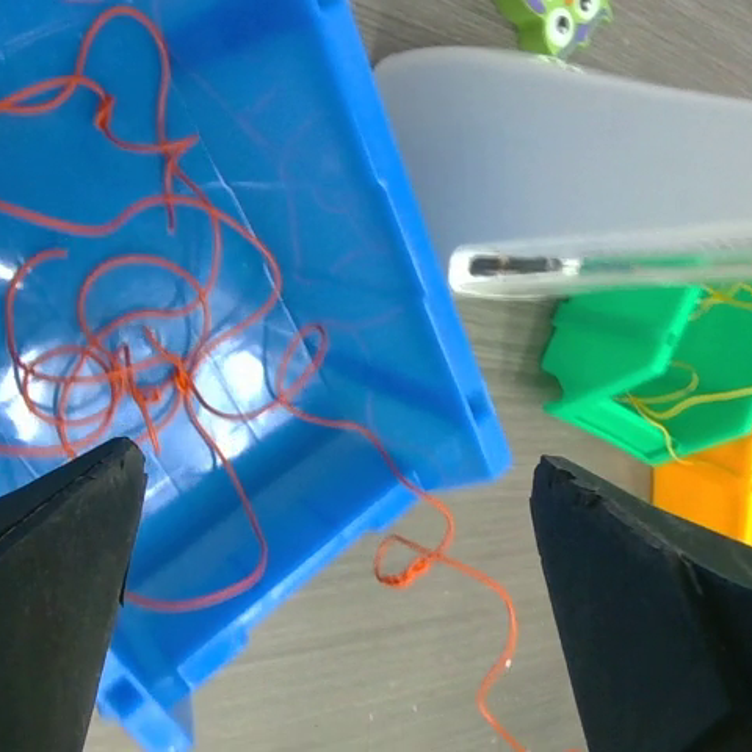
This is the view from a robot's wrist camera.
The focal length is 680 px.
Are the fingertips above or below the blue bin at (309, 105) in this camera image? below
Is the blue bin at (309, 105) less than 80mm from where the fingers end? no
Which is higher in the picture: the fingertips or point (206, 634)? the fingertips
